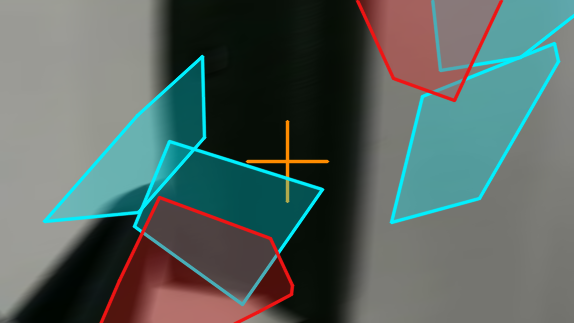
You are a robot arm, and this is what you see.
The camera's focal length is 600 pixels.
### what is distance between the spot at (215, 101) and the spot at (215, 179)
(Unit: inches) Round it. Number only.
1

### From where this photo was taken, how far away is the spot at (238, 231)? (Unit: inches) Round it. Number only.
8

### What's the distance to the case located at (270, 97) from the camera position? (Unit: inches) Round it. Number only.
8

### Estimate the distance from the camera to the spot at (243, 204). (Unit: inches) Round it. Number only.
8

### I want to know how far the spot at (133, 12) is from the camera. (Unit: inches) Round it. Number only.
9

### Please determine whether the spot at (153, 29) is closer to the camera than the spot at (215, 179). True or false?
false

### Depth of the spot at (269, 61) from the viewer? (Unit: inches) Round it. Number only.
8

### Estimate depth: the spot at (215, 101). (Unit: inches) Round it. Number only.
8

